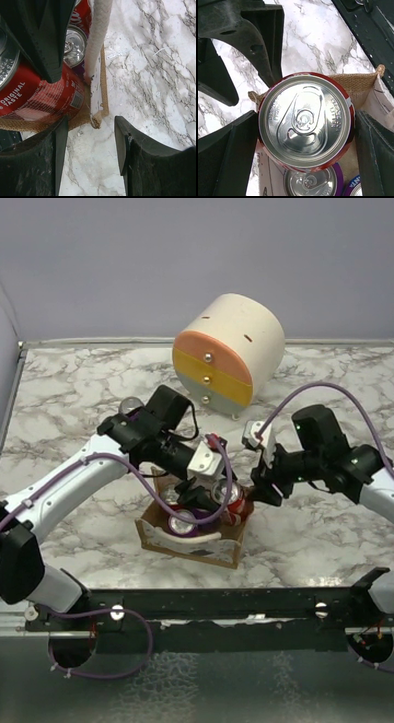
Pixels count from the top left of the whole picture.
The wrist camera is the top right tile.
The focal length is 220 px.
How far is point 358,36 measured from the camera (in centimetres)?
37.4

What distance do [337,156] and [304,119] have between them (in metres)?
0.029

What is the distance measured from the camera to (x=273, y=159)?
13.5 centimetres

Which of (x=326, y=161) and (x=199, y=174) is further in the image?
(x=326, y=161)

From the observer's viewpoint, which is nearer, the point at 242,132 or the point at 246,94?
the point at 242,132

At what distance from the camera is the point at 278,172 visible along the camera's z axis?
22.8cm

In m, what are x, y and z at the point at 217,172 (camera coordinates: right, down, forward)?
(-0.030, 0.029, 0.088)

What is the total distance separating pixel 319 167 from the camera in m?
0.125

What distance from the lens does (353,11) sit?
390mm

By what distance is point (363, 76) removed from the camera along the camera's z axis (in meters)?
0.199

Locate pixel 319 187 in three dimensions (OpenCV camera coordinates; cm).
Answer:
(2.4, 8.9, 21.5)

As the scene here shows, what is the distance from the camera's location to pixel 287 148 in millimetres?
127

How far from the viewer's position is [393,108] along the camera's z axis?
18.4cm

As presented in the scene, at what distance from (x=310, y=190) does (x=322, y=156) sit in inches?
4.31

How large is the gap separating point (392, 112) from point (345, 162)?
16.2 cm

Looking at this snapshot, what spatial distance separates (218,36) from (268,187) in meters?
0.147

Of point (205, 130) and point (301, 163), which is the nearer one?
point (301, 163)
